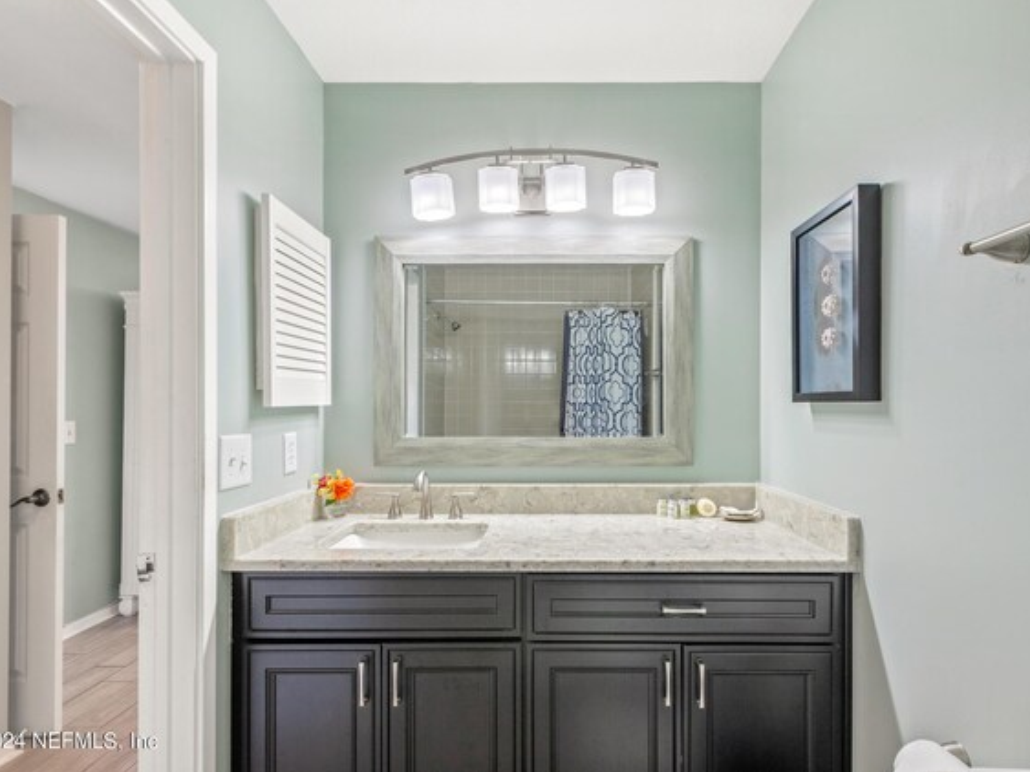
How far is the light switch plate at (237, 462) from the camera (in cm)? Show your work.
Endpoints: (235, 433), (235, 488)
Physical size ≈ 14.0 cm
Size in the image = 488 - 433 = 55 px
Focal length ≈ 650 px
Depth = focal length · physical size / size in the image = 650 · 14.0 / 55 = 165.5 cm
